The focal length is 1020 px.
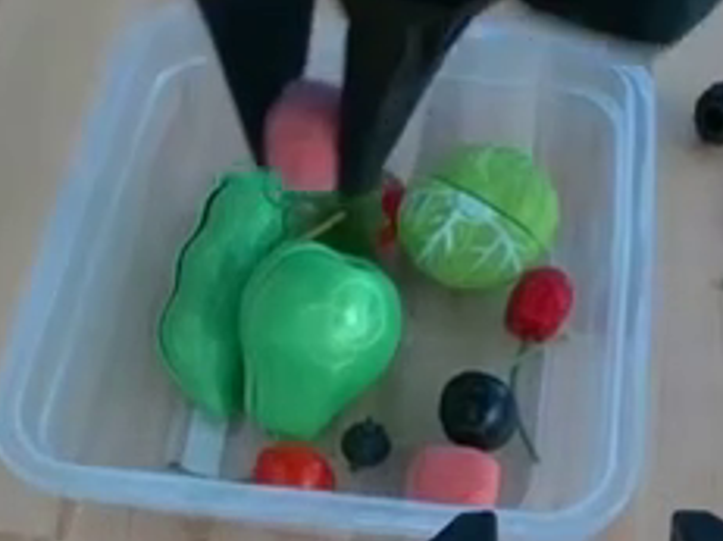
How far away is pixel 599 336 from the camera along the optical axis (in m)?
0.349

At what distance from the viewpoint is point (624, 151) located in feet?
1.263

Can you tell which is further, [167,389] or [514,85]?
[514,85]

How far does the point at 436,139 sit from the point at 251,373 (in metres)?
0.127

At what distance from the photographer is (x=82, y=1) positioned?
463mm

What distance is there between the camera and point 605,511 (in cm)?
29.8

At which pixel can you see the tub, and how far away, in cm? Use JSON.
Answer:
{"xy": [107, 286], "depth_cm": 37.7}

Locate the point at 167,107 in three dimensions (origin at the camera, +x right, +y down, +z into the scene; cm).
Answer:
(-7.4, -6.2, 41.9)

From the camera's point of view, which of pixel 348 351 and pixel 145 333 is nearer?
pixel 348 351

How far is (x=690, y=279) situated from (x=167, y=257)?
0.190 metres

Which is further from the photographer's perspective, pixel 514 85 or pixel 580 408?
pixel 514 85

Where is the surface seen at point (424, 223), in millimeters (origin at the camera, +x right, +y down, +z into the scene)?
(21, -15, 336)

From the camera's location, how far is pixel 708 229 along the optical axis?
1.214 ft

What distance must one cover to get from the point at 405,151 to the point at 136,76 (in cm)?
10.7

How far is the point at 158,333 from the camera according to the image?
0.366 meters

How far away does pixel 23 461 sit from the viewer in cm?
32.4

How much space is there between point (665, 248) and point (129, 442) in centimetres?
20.1

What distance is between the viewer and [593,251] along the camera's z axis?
0.365m
